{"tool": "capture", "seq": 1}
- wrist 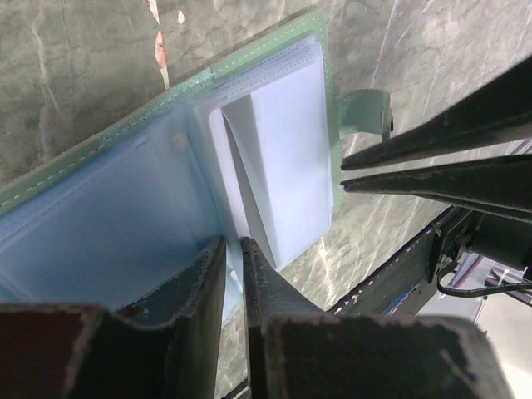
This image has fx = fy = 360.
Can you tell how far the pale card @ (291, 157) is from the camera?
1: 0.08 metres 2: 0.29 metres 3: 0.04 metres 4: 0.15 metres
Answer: 4
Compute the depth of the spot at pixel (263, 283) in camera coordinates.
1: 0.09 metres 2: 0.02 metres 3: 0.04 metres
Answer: 1
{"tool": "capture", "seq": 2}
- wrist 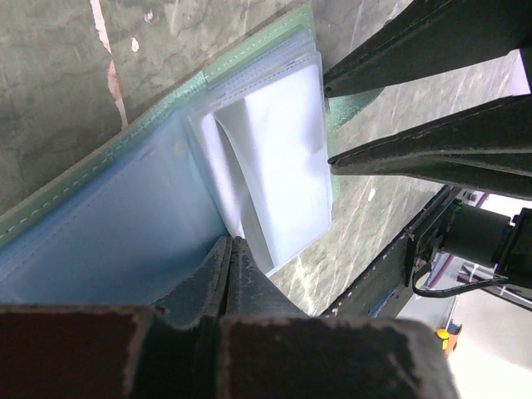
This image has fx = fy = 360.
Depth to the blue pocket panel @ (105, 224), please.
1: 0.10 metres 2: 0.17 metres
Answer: 1
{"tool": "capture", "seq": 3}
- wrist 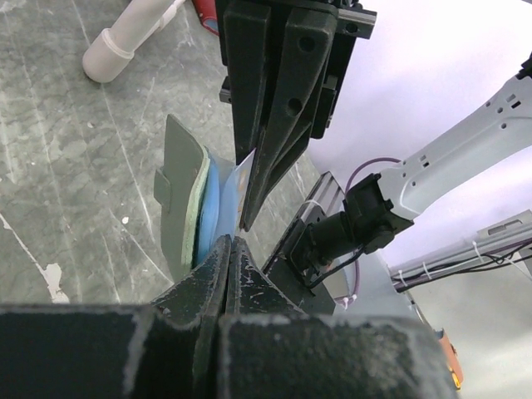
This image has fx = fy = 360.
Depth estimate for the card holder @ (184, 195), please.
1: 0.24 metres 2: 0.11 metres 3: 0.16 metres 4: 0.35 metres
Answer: 3
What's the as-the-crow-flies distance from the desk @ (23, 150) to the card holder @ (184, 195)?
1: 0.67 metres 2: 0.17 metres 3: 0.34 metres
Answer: 2
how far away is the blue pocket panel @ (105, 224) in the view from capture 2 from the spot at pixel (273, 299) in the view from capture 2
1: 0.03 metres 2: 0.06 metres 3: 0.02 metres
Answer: 2
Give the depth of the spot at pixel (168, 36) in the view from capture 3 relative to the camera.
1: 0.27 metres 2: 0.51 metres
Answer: 2
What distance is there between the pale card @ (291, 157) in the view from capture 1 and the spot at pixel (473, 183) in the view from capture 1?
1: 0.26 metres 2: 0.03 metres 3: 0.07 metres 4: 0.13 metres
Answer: 3
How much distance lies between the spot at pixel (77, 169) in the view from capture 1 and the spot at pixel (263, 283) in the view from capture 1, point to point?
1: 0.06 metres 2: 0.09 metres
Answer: 1
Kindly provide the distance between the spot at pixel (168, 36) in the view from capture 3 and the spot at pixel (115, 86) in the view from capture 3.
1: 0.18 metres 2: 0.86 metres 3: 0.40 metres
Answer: 1
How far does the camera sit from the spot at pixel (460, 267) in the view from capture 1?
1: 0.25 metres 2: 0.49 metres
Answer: 2
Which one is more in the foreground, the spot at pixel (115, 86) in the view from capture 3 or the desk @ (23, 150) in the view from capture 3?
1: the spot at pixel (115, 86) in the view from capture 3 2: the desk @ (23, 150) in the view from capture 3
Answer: 2
